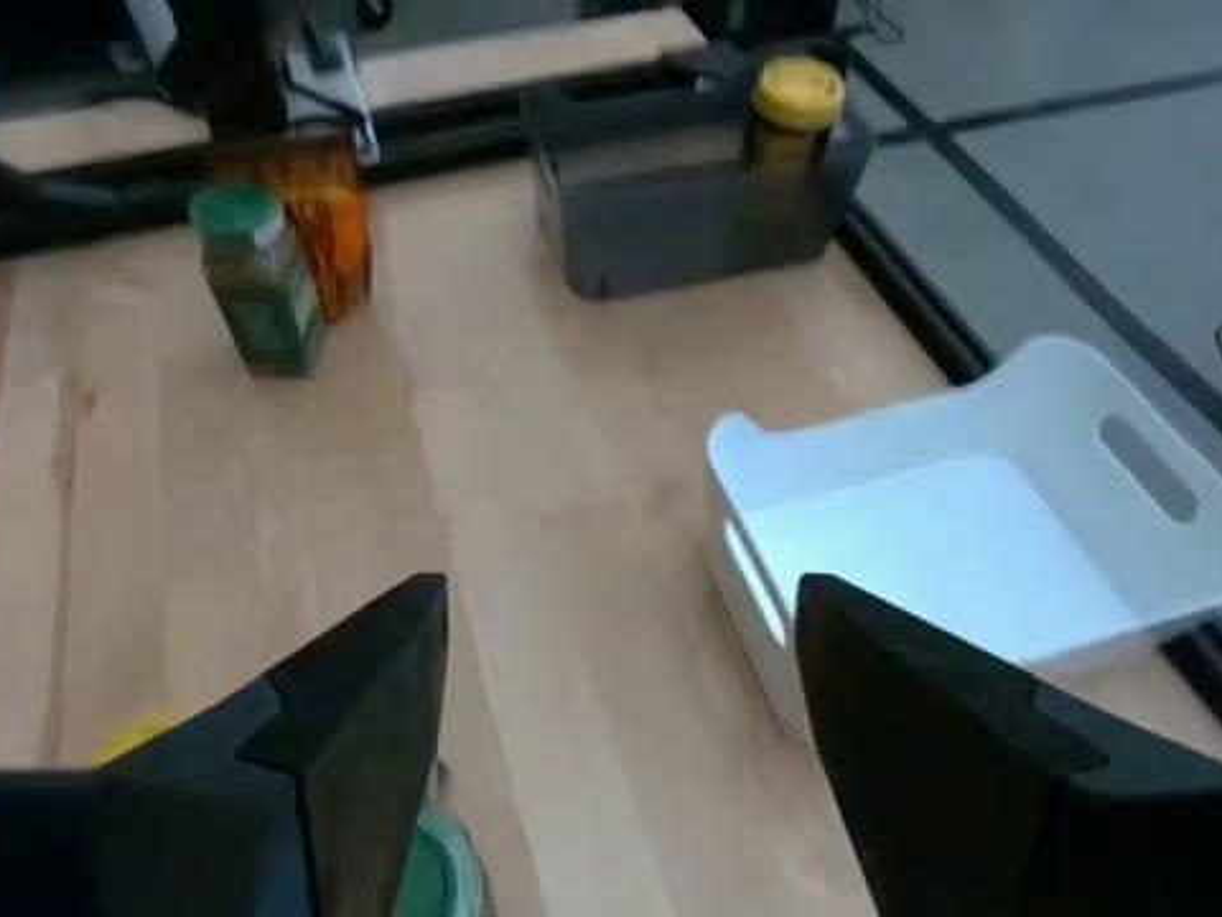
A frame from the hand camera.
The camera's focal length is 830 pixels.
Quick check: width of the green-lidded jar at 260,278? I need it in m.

0.051

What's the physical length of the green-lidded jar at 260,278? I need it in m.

0.109

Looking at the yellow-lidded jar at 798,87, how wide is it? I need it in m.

0.045

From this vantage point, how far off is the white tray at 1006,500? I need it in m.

0.416

